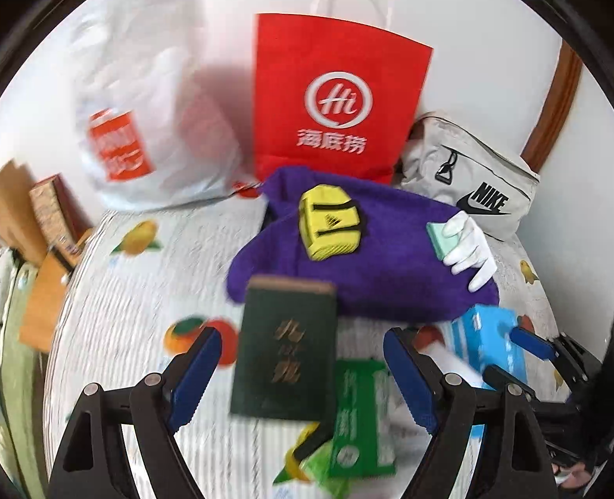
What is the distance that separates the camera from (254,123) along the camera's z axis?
0.31 metres

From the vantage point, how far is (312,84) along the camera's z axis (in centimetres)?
25.7

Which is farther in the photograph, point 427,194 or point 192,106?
point 427,194

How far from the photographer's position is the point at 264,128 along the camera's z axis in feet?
1.02

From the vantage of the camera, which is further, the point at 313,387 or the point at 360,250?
the point at 360,250

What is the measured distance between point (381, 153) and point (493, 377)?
0.33 meters

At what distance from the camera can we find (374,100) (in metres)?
0.27

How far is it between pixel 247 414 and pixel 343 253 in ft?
0.72

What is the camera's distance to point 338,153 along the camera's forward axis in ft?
1.11

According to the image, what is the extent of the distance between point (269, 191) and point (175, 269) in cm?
15.8

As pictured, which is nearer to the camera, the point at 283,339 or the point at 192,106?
the point at 283,339

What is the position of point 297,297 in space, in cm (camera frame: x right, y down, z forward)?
(-0.8, 4.0, 19.6)

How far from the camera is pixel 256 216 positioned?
336 mm

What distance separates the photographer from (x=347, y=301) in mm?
234

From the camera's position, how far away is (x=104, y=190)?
0.26 metres

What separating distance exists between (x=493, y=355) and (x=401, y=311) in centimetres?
12.6

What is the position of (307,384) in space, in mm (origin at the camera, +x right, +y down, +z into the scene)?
(0, 97, 153)

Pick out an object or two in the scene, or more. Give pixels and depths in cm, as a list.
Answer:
- red paper bag (338, 100): 27.3 cm
- dark green box (285, 346): 16.9 cm
- grey pouch (478, 190): 34.6 cm
- yellow pouch (331, 223): 31.1 cm
